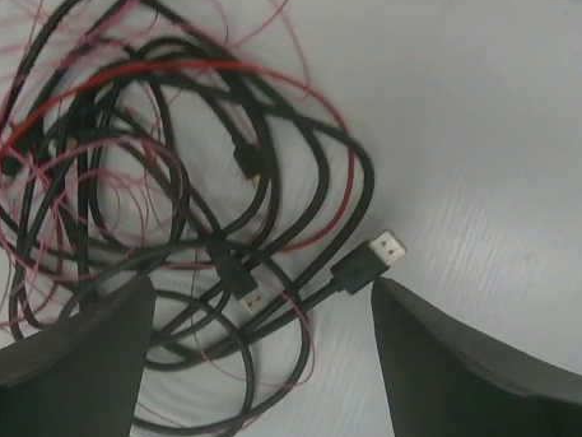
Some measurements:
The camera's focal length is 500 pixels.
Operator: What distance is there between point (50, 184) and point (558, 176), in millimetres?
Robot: Estimated: 310 millimetres.
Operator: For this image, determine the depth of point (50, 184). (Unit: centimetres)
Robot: 32.1 centimetres from the camera.
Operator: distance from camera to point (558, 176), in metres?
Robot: About 0.281 metres from the camera.
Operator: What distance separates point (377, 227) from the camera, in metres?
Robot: Roughly 0.301 metres.
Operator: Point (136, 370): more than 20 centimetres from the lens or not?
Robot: no
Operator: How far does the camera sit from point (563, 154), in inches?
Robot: I'd say 11.0 inches.
